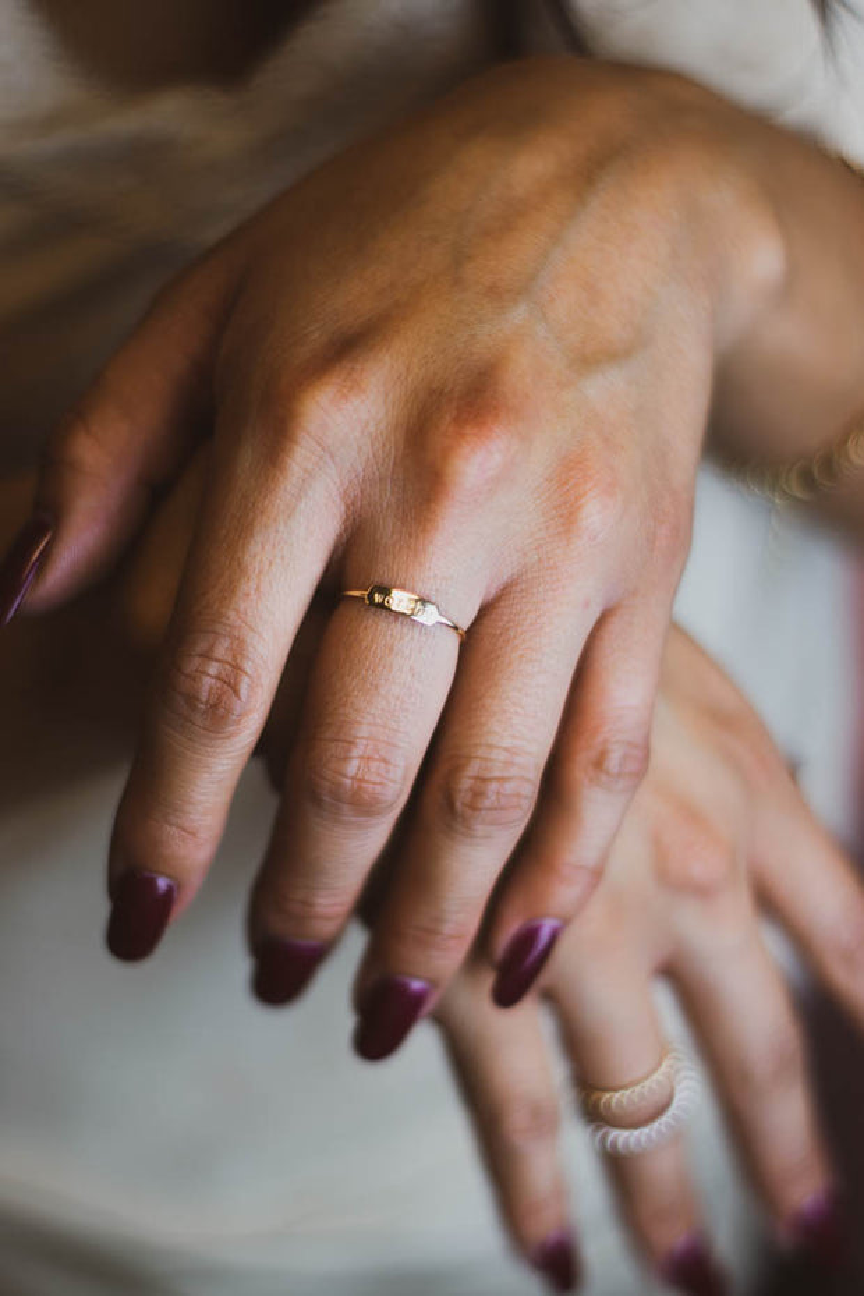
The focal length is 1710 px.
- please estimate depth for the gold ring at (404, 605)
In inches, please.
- 9.5 inches
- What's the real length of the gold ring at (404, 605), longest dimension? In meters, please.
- 0.018 meters
